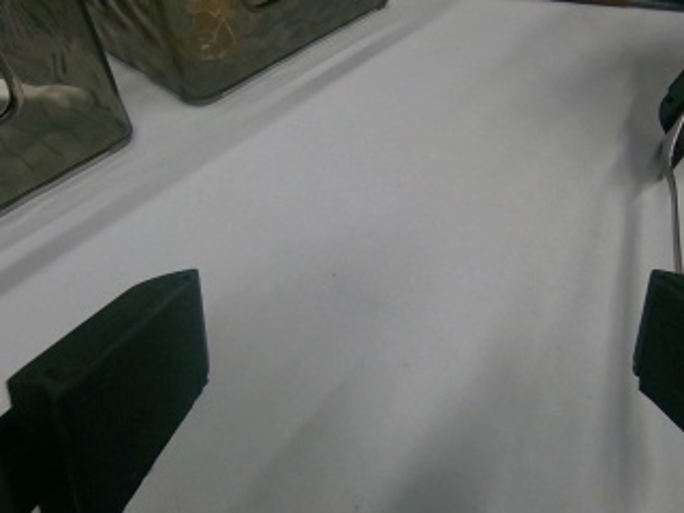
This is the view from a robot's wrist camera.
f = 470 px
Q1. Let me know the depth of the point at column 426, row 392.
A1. 139 mm

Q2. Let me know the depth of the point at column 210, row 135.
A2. 205 mm

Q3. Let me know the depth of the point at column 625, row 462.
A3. 128 mm

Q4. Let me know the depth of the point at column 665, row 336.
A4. 75 mm

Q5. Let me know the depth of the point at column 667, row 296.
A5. 74 mm

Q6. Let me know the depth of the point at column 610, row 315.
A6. 157 mm

